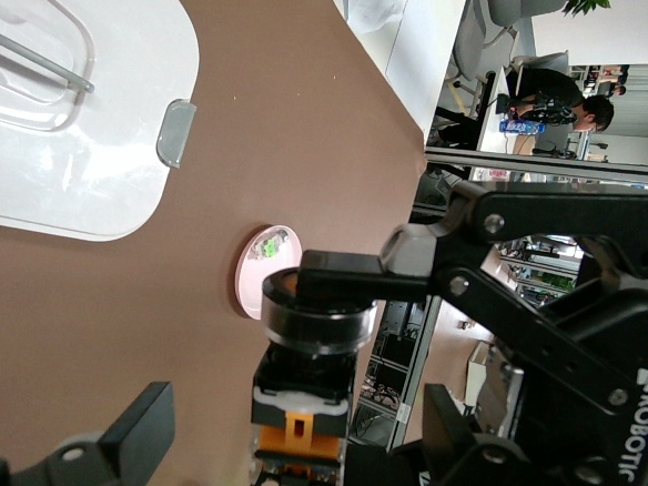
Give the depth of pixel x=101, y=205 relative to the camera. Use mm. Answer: 363mm
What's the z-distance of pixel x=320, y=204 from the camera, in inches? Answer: 36.4in
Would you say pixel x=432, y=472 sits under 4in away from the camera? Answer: no
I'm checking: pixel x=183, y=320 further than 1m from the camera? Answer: no
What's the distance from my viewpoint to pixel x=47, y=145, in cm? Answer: 32.0cm
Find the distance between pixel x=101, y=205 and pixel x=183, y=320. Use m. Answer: 0.337m
